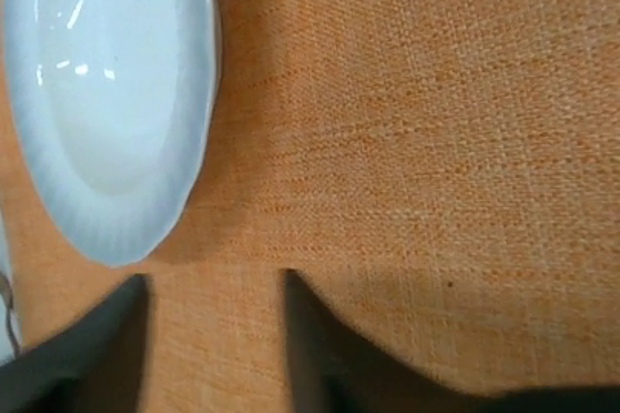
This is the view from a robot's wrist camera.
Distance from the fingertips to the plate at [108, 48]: 6.8 inches.
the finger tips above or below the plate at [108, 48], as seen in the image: Below.
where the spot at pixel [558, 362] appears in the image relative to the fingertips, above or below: Below.
